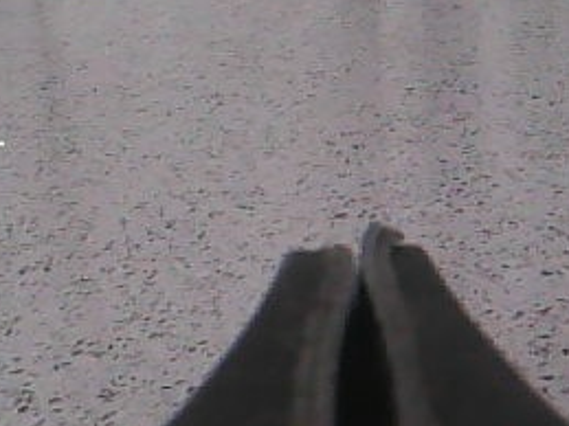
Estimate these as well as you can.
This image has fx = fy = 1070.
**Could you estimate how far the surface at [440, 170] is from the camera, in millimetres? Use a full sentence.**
Looking through the camera, the surface at [440, 170] is about 349 millimetres away.

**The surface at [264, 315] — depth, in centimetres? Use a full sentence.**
The camera sees the surface at [264, 315] at a depth of 10.3 centimetres.

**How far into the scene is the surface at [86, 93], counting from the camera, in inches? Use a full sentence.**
The surface at [86, 93] has a depth from the camera of 17.6 inches.

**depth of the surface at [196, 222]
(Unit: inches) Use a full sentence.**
The distance between the lens and the surface at [196, 222] is 13.3 inches.

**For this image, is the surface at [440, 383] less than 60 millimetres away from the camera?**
no

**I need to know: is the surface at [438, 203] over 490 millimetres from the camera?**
no

